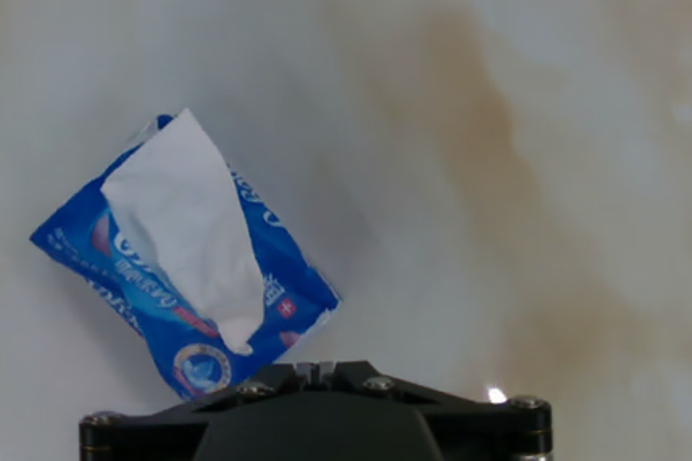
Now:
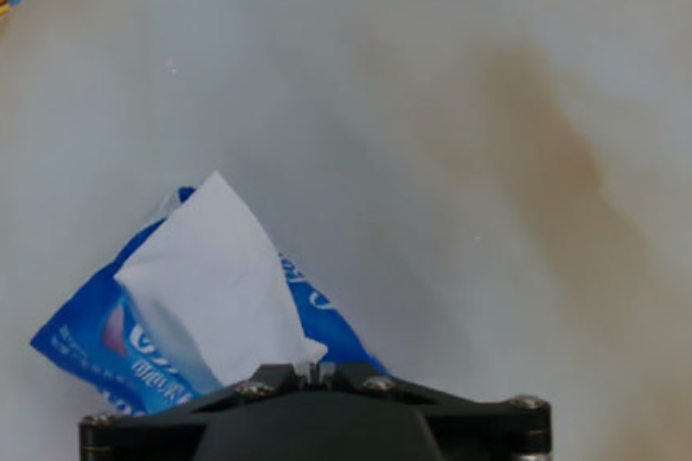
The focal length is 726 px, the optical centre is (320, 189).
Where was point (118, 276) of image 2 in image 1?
[103, 189]
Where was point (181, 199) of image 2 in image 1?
[159, 126]
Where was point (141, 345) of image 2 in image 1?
[123, 248]
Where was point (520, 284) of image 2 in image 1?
[440, 213]
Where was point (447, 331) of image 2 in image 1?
[378, 247]
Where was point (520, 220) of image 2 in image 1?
[446, 159]
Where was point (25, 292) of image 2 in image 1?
[22, 191]
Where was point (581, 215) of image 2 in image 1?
[496, 159]
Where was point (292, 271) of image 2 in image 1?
[250, 192]
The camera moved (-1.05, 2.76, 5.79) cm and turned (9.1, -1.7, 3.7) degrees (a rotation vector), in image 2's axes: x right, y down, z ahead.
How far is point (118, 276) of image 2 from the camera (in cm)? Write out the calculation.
In image 1: (103, 189)
Lens distortion: small
With the camera's turn undone = (103, 189) rotated by (-9.1, 1.7, -3.7) degrees = (128, 318)
Shift in y = 318 - 276 = 42 px
Pixels from centre = 318 - 189 = 129 px
Depth = (focal length * move down - pixels from centre * move ahead) / shift = (726 * 2.76 - 129 * 5.79) / 42 = (2003.76 - 746.91) / 42 = 1256.85 / 42 = 29.9 cm
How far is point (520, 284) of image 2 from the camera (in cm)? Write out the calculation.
In image 1: (440, 213)
Lens distortion: small
With the camera's turn undone = (440, 213) rotated by (-9.1, 1.7, -3.7) degrees = (470, 322)
Shift in x = 470 - 520 = -50 px
Pixels from centre = 470 - 320 = 150 px
Depth = (focal length * move right - pixels from centre * move ahead) / shift = (726 * (-1.05) - 150 * 5.79) / (-50) = (-762.3 - 868.5) / (-50) = -1630.8 / (-50) = 32.6 cm
